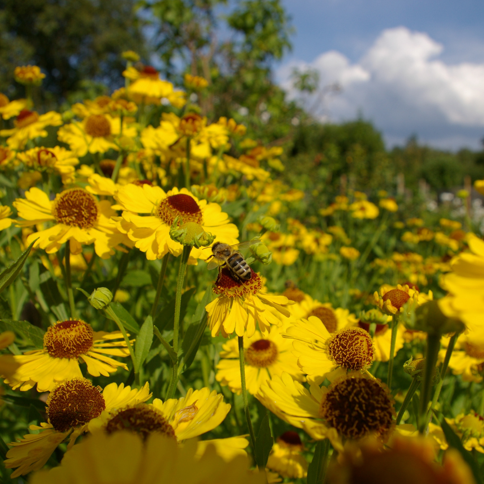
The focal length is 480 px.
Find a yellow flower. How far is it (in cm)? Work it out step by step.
Location: (69, 420)
Endpoints: (3, 464), (146, 383)
Size in the image = √((146 - 3)² + (464 - 383)²) = 164 px
Actual size ≈ 5.1 cm
Depth = focal length · actual size / size in the image = 480 · 5.1 / 164 = 14.9 cm
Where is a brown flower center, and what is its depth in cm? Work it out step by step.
Location: (358, 408)
Endpoints: (321, 399), (394, 416)
Size in the image = √((394 - 321)² + (416 - 399)²) = 75 px
Actual size ≈ 2.0 cm
Depth = focal length · actual size / size in the image = 480 · 2.0 / 75 = 12.8 cm
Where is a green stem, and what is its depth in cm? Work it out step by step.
Location: (245, 397)
Endpoints: (239, 336), (254, 454)
Size in the image = √((254 - 239)² + (454 - 336)²) = 119 px
Actual size ≈ 3.6 cm
Depth = focal length · actual size / size in the image = 480 · 3.6 / 119 = 14.5 cm
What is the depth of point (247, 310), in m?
0.17
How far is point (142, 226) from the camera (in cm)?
18.3
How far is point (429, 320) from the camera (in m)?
0.11
